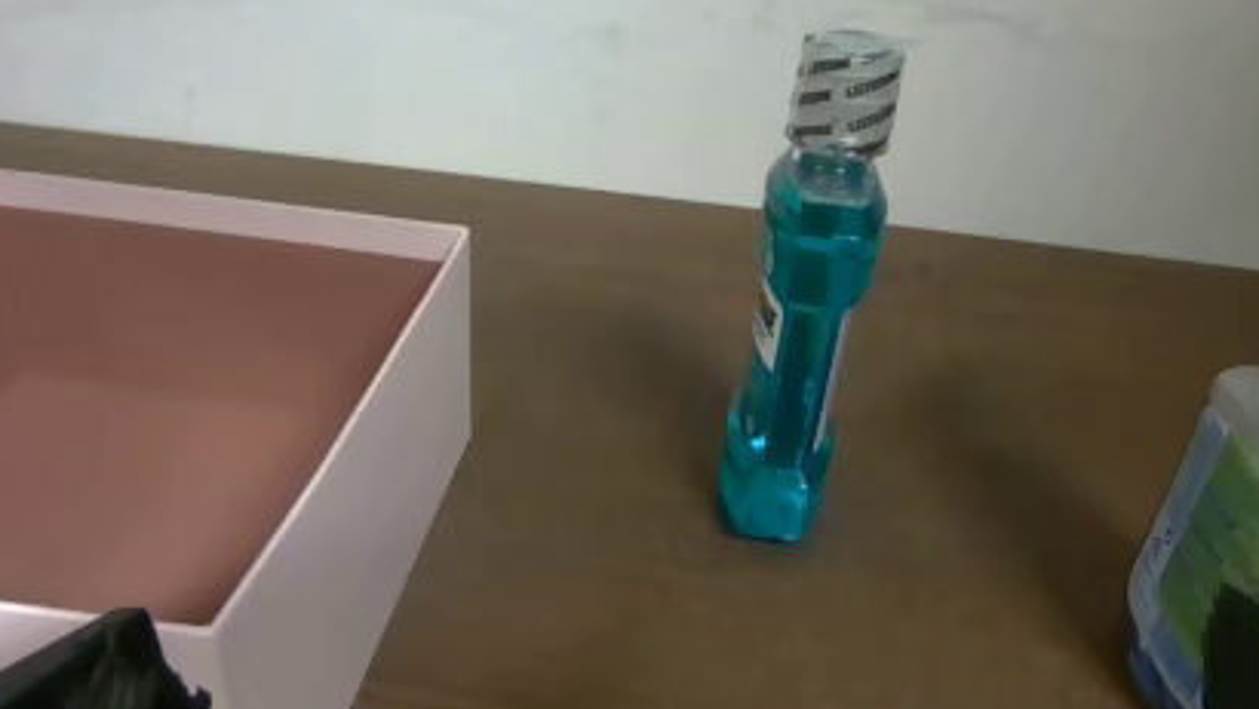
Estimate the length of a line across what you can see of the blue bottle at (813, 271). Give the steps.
Physical span ≈ 17.5 cm
Edge pixels: (770, 537), (853, 31)
Span in pixels = √((853 - 770)² + (537 - 31)²) = 513 px
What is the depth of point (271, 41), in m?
0.611
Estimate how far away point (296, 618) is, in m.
0.232
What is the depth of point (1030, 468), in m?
0.415
